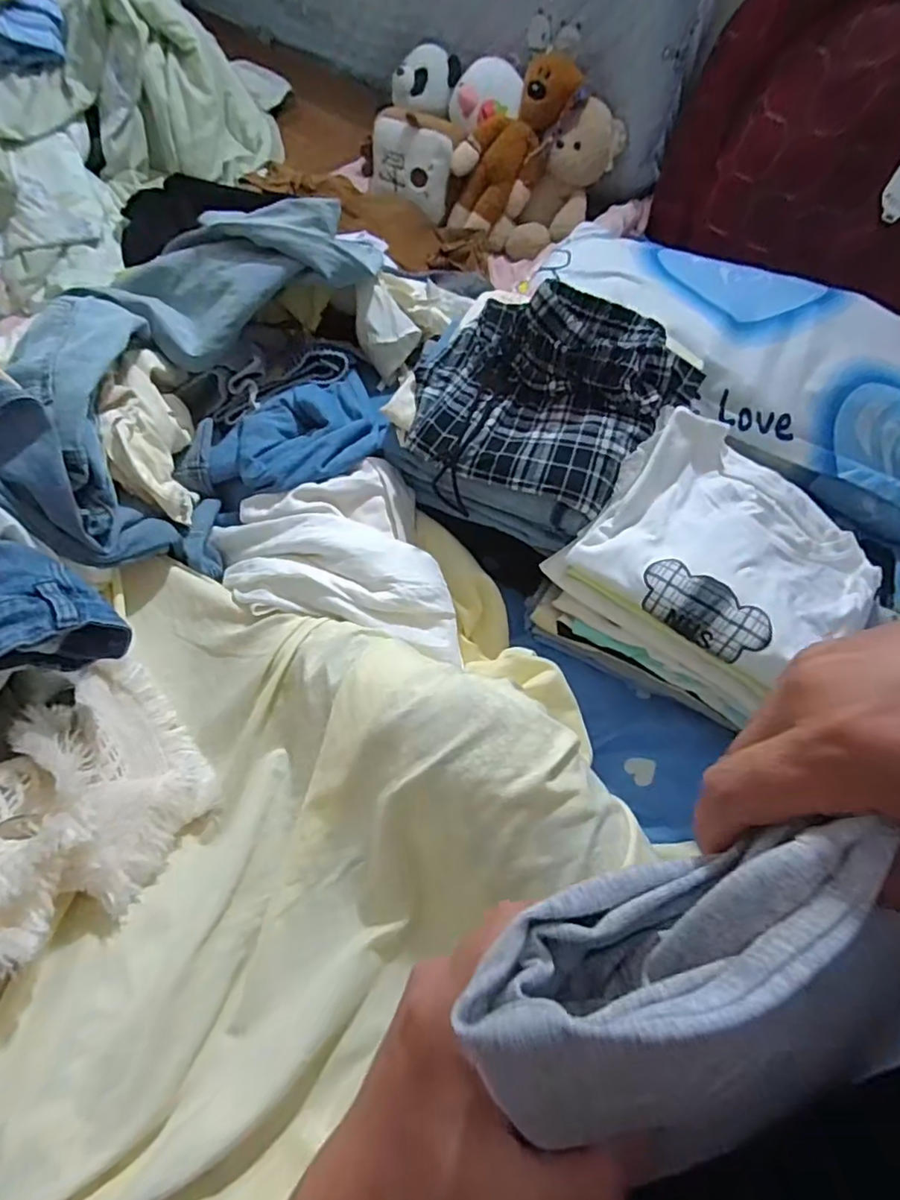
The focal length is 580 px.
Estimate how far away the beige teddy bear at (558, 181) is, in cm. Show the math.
Edges: (611, 110), (514, 261)
Real size ≈ 32.8 cm
Apparent size = sqrt((611 - 514)^2 + (261 - 110)^2) = 179 px
Distance from the camera = focal length * real size / apparent size = 580 * 32.8 / 179 = 106.3 cm
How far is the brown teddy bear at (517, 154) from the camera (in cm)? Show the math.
Edges: (548, 51), (462, 232)
Real size ≈ 35.1 cm
Apparent size = sqrt((548 - 462)^2 + (232 - 51)^2) = 200 px
Distance from the camera = focal length * real size / apparent size = 580 * 35.1 / 200 = 101.8 cm
